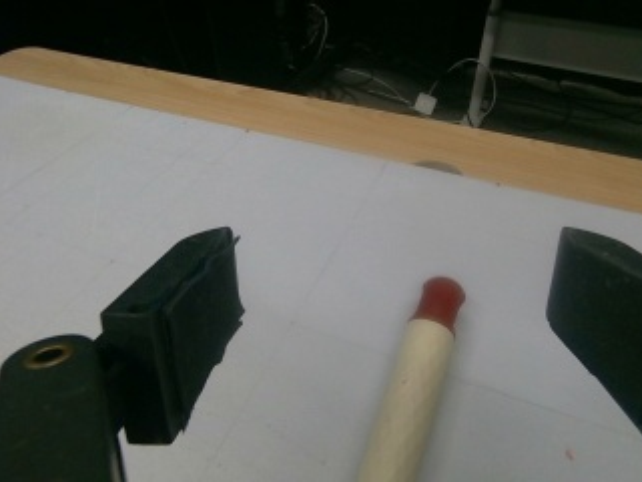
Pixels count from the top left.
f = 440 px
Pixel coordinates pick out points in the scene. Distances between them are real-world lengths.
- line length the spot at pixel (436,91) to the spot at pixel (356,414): 64 inches.
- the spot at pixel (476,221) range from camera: 11 inches.
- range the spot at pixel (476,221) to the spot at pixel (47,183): 12 inches.
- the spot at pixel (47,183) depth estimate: 13 inches.
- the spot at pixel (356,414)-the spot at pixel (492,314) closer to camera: The spot at pixel (356,414).
